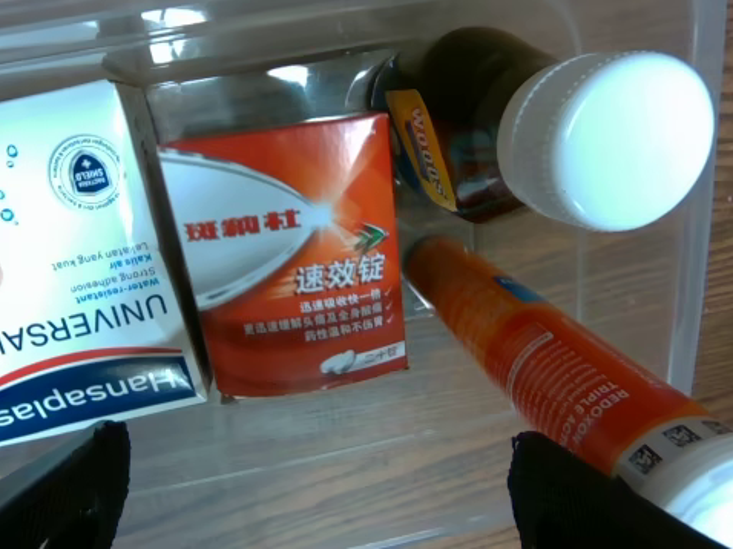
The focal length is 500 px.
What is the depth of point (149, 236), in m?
0.154
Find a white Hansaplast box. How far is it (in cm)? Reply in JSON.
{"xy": [11, 187], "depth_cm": 14.7}
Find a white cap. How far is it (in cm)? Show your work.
Location: (608, 126)
Endpoints: (605, 54), (605, 230)
Apparent size = 230 − 54 = 176 px
Actual size ≈ 2.9 cm
Depth = focal length × actual size / apparent size = 500 × 2.9 / 176 = 8.2 cm
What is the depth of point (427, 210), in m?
0.202
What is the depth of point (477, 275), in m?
0.162
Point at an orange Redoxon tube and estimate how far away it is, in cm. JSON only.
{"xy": [586, 396], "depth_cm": 10.3}
